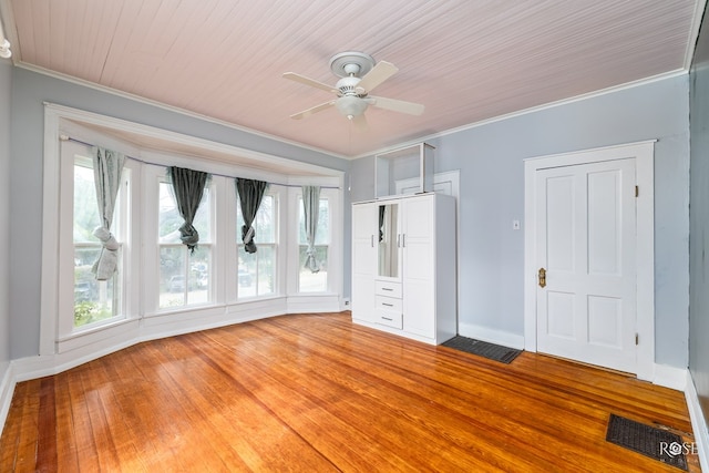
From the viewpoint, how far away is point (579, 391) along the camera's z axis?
2.56 m

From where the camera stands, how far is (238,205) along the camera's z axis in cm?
454

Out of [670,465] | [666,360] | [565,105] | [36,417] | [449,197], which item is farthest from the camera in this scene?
[449,197]

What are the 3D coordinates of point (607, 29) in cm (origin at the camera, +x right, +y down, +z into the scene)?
(174, -143, 213)

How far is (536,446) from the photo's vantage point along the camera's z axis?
187cm

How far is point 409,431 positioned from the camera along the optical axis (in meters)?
2.02

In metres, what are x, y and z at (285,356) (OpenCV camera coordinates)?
(-0.73, 1.27, 3.28)

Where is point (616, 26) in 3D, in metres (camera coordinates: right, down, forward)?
(1.77, -1.43, 2.09)

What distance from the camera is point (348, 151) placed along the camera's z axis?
5.17 m

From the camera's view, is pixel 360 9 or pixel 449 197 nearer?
pixel 360 9

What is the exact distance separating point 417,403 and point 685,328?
2.39m

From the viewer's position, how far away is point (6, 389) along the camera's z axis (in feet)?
7.47

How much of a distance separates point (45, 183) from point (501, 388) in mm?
4343

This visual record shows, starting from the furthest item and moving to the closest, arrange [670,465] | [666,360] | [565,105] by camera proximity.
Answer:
[565,105], [666,360], [670,465]

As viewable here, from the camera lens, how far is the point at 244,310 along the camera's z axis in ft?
15.0

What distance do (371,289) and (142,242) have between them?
2.95 m

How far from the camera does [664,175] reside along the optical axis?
8.91ft

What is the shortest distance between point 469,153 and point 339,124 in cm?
169

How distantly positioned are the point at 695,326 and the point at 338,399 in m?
2.69

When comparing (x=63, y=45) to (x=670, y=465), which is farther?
(x=63, y=45)

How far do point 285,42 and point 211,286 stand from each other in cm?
328

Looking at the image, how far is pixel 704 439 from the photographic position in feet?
5.74
